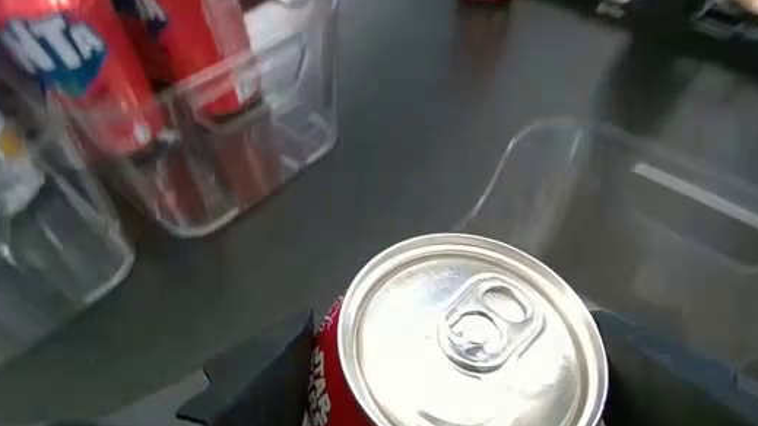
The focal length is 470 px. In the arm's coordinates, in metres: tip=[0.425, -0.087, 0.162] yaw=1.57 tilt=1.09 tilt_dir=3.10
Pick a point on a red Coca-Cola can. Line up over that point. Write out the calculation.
Red Coca-Cola can: at (457, 385)
Where the gripper would land: (449, 335)
Offset right in the picture ~ -0.002 m
Offset up in the picture ~ -0.020 m
Picture right, in the arm's axes = (cos(yaw), sin(yaw)) = (cos(1.57), sin(1.57)) = (0.001, 1.000)
Picture up, in the arm's axes = (-sin(yaw), cos(yaw)) = (-1.000, 0.001)
Move = offset right * picture right + offset up * picture up = -0.002 * (0.001, 1.000) + (-0.020) * (-1.000, 0.001) = (0.020, -0.002) m
New position = tip + move = (0.425, -0.087) + (0.020, -0.002) = (0.445, -0.089) m
Distance to move = sqrt(0.020**2 + (-0.002)**2) = 0.02010 m
Lined up before moving (within 0.02 m)? 0.02010 >= 0.02, so no
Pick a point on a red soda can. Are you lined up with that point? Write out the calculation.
Red soda can: at (56, 26)
Where the gripper would land: (449, 335)
Offset right in the picture ~ -0.210 m
Offset up in the picture ~ 0.216 m
Picture right, in the arm's axes = (cos(yaw), sin(yaw)) = (cos(1.57), sin(1.57)) = (0.001, 1.000)
Picture up, in the arm's axes = (-sin(yaw), cos(yaw)) = (-1.000, 0.001)
Move = offset right * picture right + offset up * picture up = -0.210 * (0.001, 1.000) + 0.216 * (-1.000, 0.001) = (-0.216, -0.210) m
New position = tip + move = (0.425, -0.087) + (-0.216, -0.210) = (0.209, -0.297) m
Distance to move = sqrt((-0.216)**2 + (-0.210)**2) = 0.301 m
Lined up (within 0.02 m)? 0.301 >= 0.02, so no
